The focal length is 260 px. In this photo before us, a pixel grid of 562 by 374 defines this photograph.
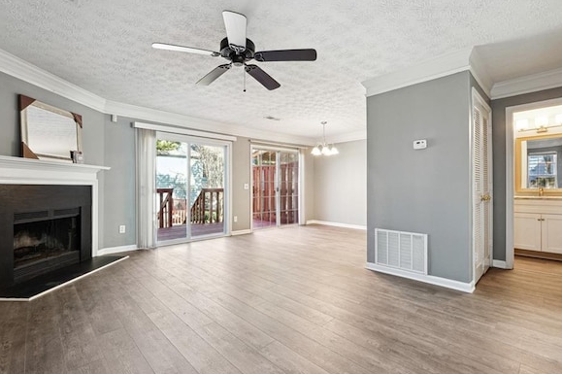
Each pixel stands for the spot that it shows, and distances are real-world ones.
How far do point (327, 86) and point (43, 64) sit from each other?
3647mm

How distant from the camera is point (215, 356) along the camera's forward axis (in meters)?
1.83

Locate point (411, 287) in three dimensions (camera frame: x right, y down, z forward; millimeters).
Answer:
(1507, 1160, 3072)

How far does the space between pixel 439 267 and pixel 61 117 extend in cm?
537

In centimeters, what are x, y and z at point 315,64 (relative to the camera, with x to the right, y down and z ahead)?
(42, -148, 320)

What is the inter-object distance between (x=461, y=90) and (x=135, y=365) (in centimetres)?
395

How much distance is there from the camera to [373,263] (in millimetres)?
3714

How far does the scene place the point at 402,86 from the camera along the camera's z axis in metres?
3.43

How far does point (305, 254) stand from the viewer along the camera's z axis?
4.59 m

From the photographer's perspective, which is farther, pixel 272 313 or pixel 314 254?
pixel 314 254

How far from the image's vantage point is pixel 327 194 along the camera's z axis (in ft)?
26.8

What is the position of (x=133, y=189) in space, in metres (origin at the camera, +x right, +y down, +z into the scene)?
(-2.77, 0.06, 4.91)

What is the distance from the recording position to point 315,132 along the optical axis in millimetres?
7317

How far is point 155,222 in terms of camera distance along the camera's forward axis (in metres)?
5.03

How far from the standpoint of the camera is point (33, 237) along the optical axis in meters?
3.45

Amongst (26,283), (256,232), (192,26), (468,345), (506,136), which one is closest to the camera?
(468,345)

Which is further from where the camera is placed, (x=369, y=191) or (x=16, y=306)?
(x=369, y=191)

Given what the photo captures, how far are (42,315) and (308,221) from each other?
21.8ft

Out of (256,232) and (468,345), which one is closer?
(468,345)

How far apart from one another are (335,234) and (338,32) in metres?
4.79

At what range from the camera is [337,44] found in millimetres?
2743

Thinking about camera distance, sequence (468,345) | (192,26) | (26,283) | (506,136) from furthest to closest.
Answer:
(506,136), (26,283), (192,26), (468,345)

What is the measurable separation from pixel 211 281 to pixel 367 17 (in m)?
3.26
